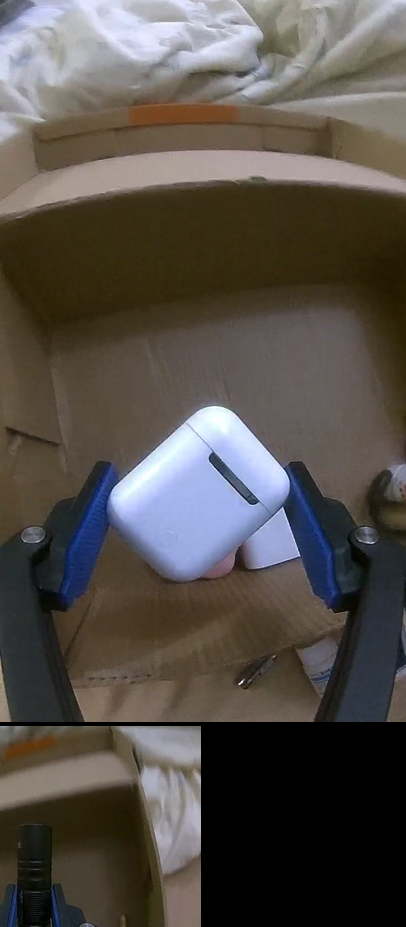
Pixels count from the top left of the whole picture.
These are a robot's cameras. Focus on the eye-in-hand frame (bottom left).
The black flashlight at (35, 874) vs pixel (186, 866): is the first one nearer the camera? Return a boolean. True
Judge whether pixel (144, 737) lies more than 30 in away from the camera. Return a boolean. False
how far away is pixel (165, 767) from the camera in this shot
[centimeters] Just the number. 31.1
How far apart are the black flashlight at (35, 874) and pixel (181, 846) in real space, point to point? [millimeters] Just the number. 201
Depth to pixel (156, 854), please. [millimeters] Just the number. 163
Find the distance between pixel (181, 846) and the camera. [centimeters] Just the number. 24.7
